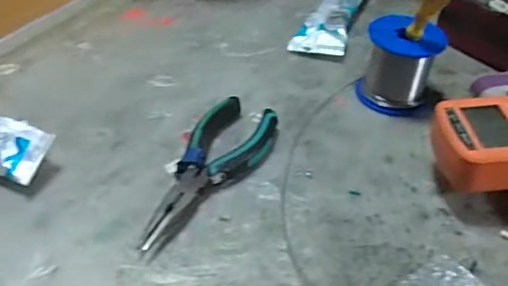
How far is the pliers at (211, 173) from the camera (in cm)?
37.9
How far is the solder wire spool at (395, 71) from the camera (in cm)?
45.9
